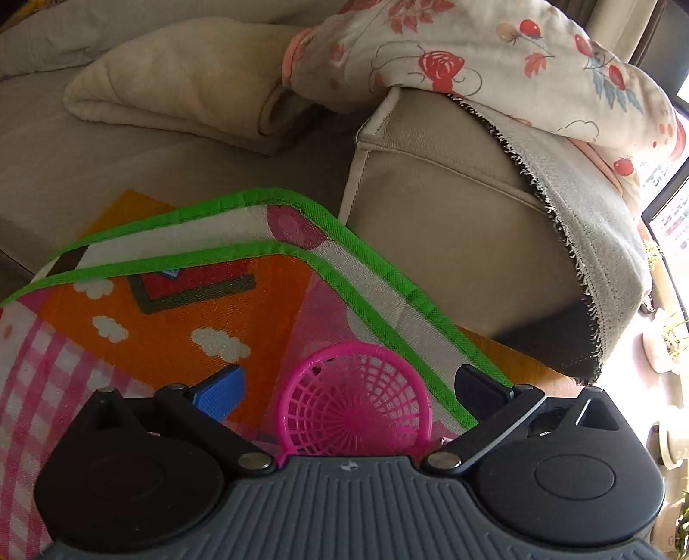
camera depth of the point at (288, 157)	415mm
sensor-to-point at (503, 65) distance	166mm
camera depth of the point at (287, 143)	410mm
point-to-point distance the point at (529, 66)–the point at (499, 135)	75mm
the point at (499, 135) compared to the point at (610, 171), nearer	the point at (499, 135)
depth reading for the point at (483, 369)	226mm
range to the point at (529, 66)	161mm
